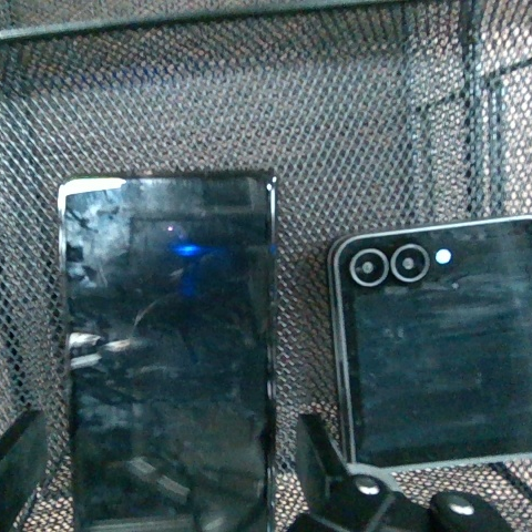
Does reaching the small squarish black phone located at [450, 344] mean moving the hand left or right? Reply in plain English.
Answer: The small squarish black phone located at [450, 344]? right.
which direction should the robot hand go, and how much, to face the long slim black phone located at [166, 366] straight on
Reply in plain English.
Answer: It needs 0.001 m left and 0.030 m up.
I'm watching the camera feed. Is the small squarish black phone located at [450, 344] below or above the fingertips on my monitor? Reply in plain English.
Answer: In the picture, the small squarish black phone located at [450, 344] is above the fingertips.
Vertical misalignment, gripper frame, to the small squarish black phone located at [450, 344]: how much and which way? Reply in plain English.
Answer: That's 0.037 m up, gripper frame.
